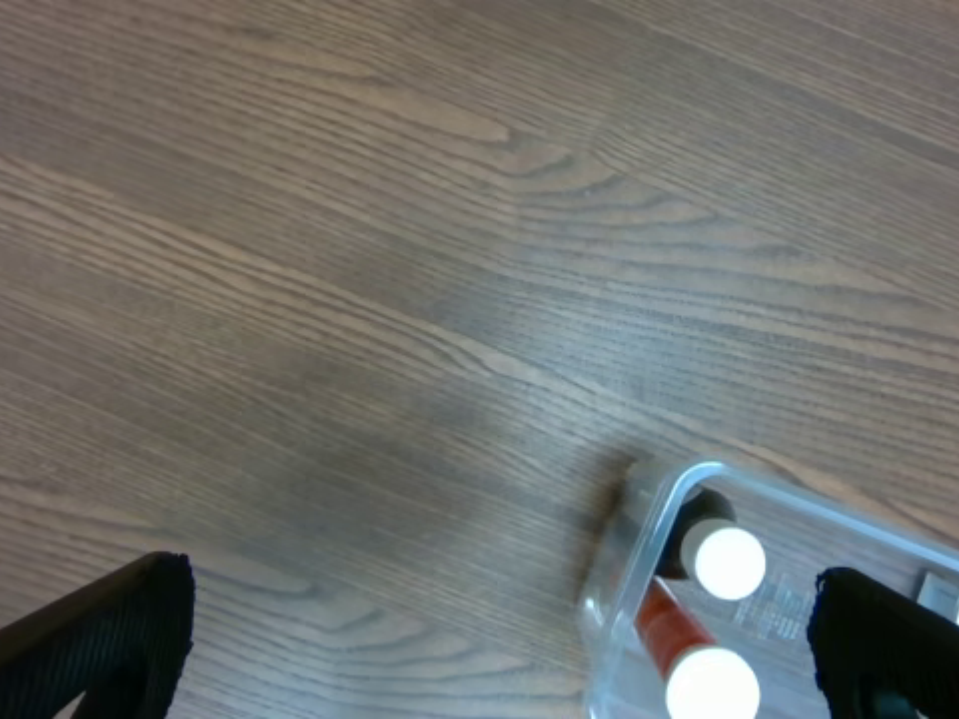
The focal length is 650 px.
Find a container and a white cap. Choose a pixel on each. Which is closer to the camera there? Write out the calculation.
Container: at (814, 536), depth ≈ 38.3 cm
White cap: at (712, 686), depth ≈ 23.7 cm
Compare the depths: 23.7 < 38.3
Closer: white cap
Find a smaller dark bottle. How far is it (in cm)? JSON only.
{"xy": [712, 552], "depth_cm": 26.3}
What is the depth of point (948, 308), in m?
0.391
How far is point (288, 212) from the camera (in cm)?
36.6
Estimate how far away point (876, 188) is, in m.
0.390
